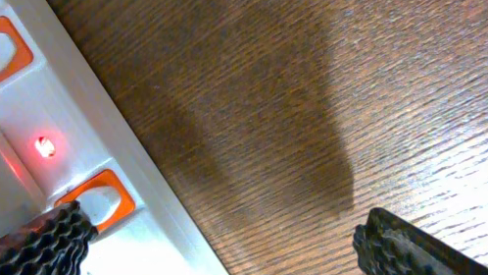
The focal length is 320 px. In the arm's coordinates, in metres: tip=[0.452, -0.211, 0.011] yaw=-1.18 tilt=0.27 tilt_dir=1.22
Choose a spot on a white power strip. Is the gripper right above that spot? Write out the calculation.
White power strip: at (46, 103)
Spot straight below the gripper: (235, 190)
Offset right in the picture: about -0.054 m
Offset up in the picture: about 0.034 m
Picture right, in the arm's axes = (cos(yaw), sin(yaw)) = (cos(-1.18), sin(-1.18)) = (0.381, -0.925)
Picture up, in the arm's axes = (-sin(yaw), cos(yaw)) = (0.925, 0.381)
Move = offset right * picture right + offset up * picture up = -0.054 * (0.381, -0.925) + 0.034 * (0.925, 0.381) = (0.011, 0.063) m
New position = tip + move = (0.452, -0.211) + (0.011, 0.063) = (0.463, -0.148) m
Length of the move = sqrt(0.011^2 + 0.063^2) = 0.064 m
Lined up (within 0.02 m)? 0.064 >= 0.02, so no
